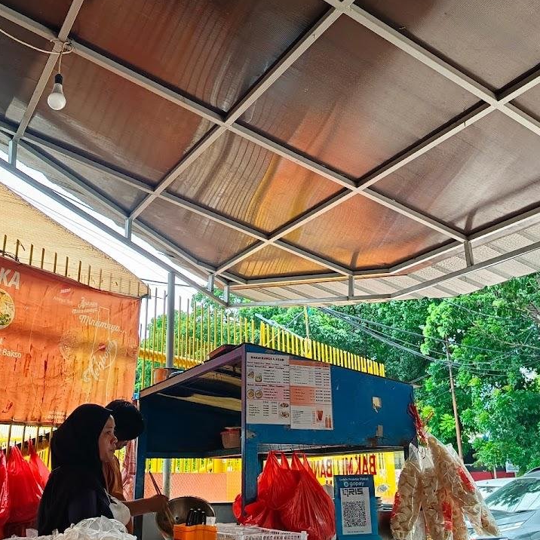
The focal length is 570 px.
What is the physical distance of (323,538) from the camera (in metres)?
2.52

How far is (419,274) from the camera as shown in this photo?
584cm

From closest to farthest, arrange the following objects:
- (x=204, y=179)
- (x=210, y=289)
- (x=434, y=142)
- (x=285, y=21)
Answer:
(x=285, y=21) < (x=434, y=142) < (x=204, y=179) < (x=210, y=289)

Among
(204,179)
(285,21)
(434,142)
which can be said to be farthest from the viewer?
(204,179)

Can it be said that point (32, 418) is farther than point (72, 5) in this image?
Yes

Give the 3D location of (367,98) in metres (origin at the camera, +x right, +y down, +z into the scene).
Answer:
(0.59, -1.04, 3.46)

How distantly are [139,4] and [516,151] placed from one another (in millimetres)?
2532

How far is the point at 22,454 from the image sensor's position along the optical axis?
14.1 ft

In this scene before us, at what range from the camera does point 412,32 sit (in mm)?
3028

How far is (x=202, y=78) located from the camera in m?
3.47

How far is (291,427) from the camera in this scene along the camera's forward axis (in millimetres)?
2682

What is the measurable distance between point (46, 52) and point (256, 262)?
9.98 feet

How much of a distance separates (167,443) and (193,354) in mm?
2755

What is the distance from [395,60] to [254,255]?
2889 millimetres

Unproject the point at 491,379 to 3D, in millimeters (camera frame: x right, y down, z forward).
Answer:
(7204, 3573, 18651)

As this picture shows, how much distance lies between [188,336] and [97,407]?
14.1ft

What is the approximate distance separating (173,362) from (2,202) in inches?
115

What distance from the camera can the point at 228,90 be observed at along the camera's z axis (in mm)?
3558

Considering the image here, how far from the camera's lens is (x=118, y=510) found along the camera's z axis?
9.46ft

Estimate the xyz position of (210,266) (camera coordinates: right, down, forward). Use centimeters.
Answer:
(-65, -4, 617)

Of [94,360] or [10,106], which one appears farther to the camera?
[94,360]

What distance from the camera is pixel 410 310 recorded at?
20.9m

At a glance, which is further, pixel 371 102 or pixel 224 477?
pixel 224 477
